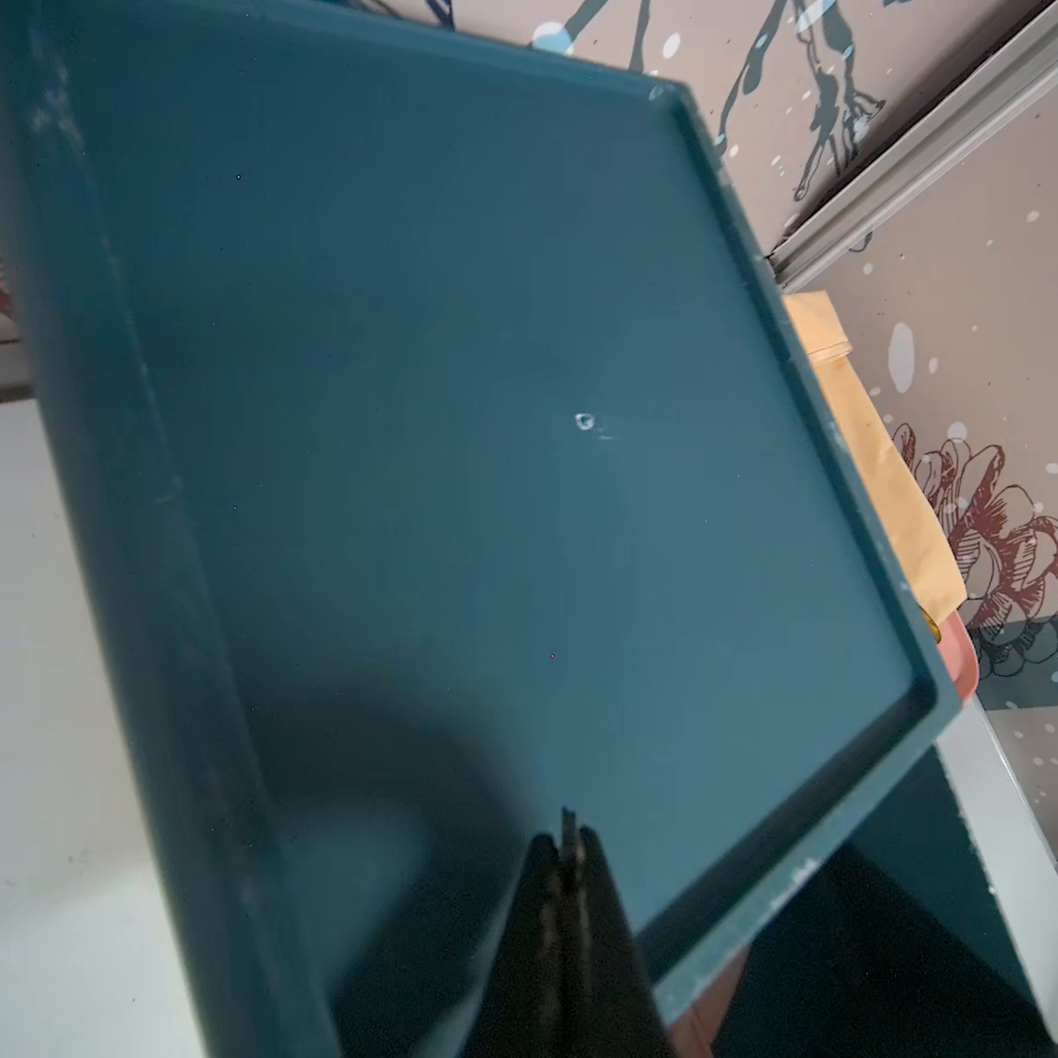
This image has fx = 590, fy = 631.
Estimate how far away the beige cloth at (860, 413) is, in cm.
53.5
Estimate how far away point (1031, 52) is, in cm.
46.6
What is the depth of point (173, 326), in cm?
9.5
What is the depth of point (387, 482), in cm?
10.7
